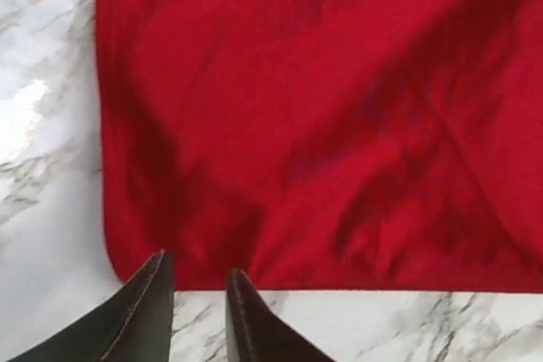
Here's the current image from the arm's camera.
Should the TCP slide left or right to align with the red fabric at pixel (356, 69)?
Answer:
right
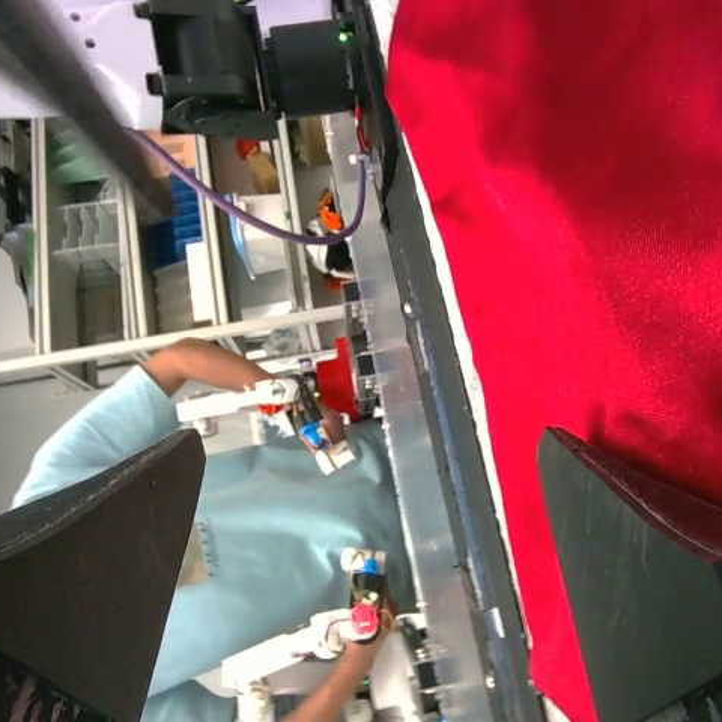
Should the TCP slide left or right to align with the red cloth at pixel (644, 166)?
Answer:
right
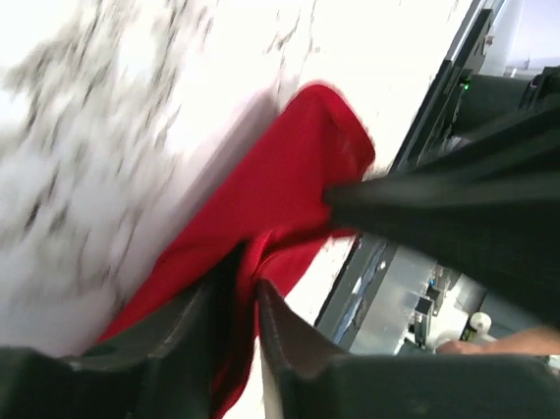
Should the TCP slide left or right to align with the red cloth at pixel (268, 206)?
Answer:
right
